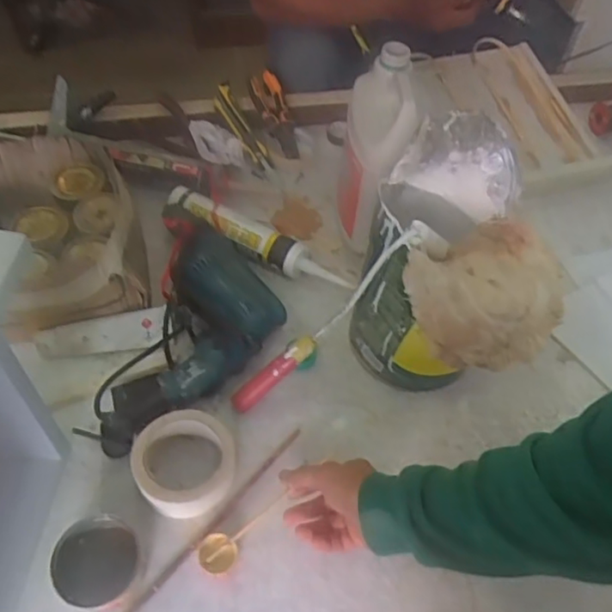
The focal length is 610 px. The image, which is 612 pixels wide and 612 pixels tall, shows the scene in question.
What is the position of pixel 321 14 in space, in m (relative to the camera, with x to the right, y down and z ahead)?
(0.026, -0.471, 0.981)

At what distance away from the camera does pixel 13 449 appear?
646 mm

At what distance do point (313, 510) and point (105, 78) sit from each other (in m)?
1.459

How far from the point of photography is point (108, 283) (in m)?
0.728

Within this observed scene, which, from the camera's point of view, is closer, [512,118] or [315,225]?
[315,225]

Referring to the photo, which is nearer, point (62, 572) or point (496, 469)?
point (496, 469)

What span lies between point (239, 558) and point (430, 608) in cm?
19.9

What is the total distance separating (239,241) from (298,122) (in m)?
0.290

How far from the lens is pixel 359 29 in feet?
3.396

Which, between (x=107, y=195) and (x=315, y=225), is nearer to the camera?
(x=107, y=195)

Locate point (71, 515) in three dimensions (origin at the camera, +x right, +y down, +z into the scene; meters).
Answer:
(-0.248, 0.222, 0.644)

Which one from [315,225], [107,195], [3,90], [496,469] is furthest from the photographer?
[3,90]

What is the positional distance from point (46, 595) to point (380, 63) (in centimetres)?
71.2

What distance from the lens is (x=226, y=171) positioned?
895mm

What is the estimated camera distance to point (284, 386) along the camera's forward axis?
739 millimetres

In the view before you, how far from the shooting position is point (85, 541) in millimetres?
595

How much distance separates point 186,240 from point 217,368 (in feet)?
0.627

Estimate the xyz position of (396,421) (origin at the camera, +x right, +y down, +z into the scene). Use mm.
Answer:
(110, 140, 737)

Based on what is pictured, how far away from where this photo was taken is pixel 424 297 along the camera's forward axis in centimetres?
60.6

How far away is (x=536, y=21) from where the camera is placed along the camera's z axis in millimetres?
1065

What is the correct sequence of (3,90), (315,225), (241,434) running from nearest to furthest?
(241,434)
(315,225)
(3,90)

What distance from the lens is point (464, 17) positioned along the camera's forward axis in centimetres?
92.4

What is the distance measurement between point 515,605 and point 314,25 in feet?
2.894
